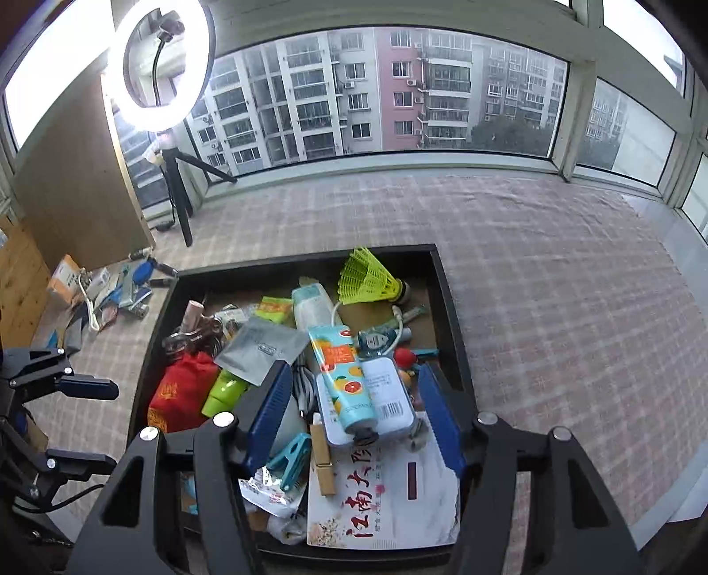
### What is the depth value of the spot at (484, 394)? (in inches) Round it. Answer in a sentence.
The estimated depth of the spot at (484, 394) from the camera is 10 in.

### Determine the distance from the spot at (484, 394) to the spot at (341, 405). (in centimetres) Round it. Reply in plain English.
Straight-line distance, the spot at (484, 394) to the spot at (341, 405): 16 cm.

